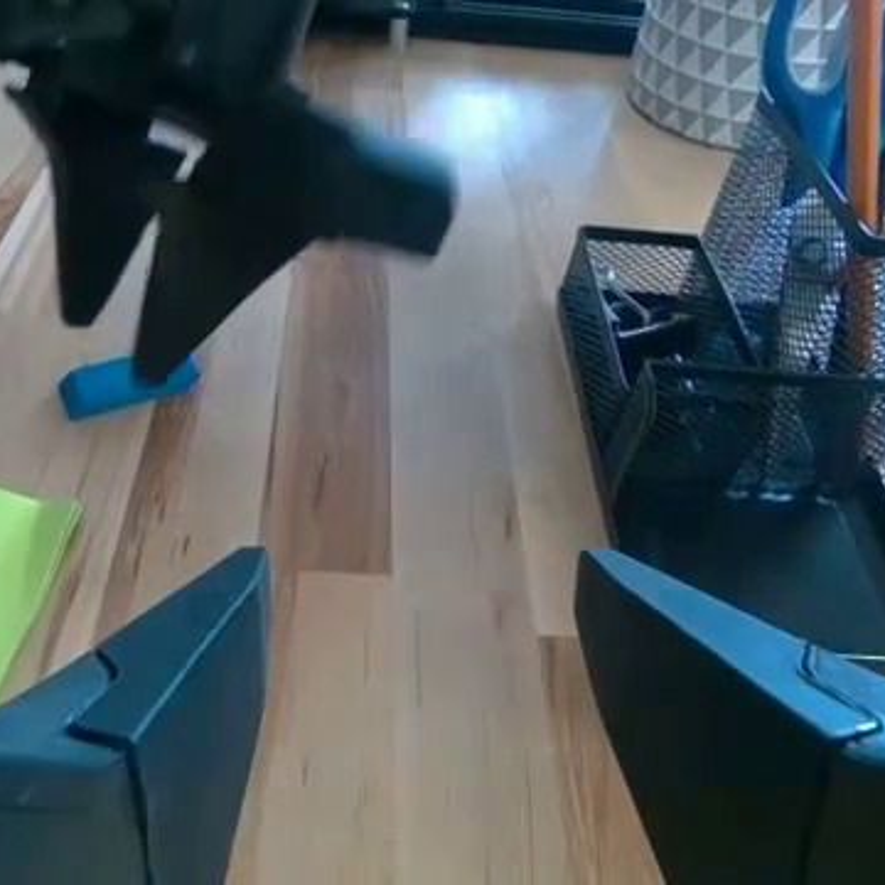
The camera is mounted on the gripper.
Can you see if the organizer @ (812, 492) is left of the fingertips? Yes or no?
No
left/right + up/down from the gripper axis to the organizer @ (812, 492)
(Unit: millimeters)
Right 152 mm, down 61 mm
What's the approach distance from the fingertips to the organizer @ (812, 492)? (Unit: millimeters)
166 mm
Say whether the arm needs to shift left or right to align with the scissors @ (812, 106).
Right
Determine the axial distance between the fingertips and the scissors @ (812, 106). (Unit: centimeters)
19 cm
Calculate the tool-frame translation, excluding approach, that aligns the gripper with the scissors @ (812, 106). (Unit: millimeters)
Right 137 mm, up 68 mm
